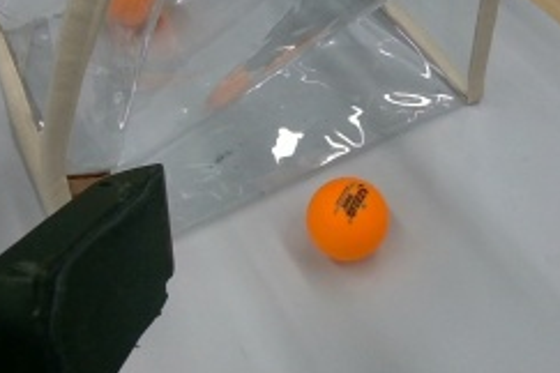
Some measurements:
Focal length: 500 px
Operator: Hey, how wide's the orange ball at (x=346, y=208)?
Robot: Best guess: 3.8 cm.
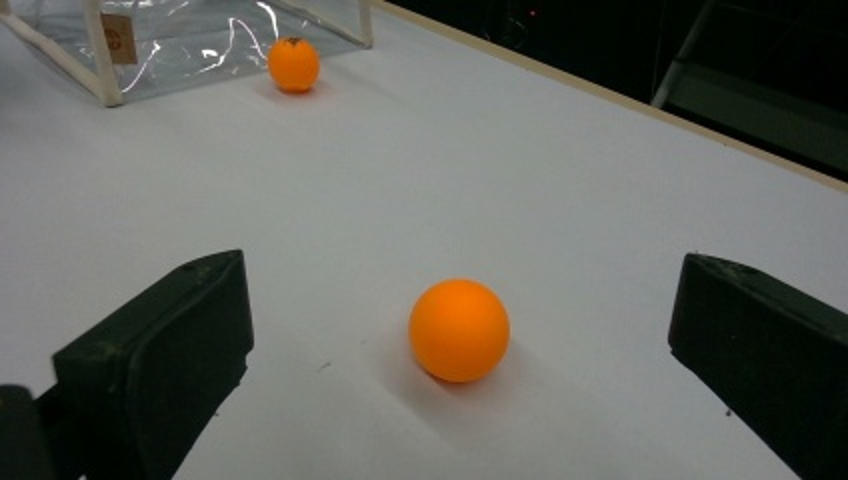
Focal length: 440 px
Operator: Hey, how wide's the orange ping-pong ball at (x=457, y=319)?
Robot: Best guess: 3.8 cm.
